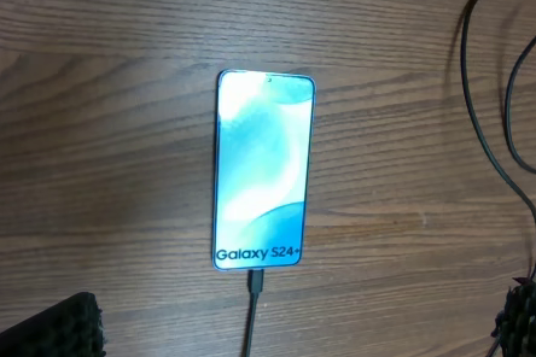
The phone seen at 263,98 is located 223 mm from the end effector's fingertips.
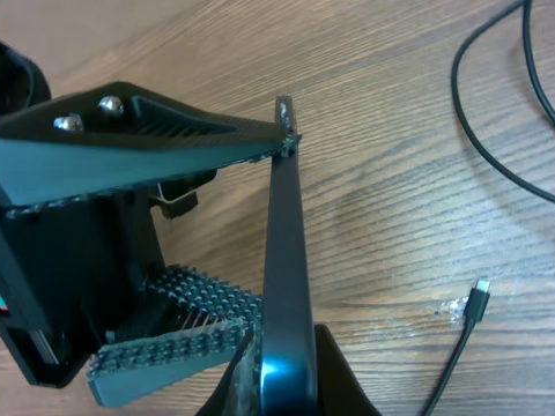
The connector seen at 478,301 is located 202 mm from the end effector's fingertips.
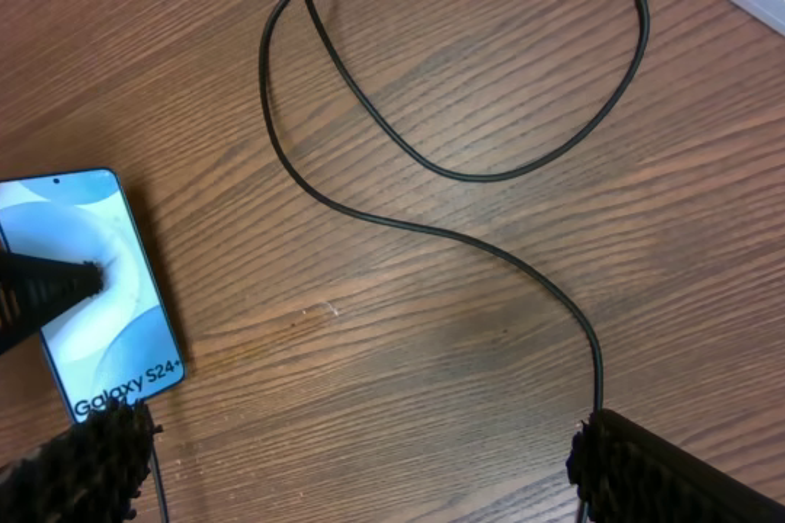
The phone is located 279 mm from the end effector's fingertips.
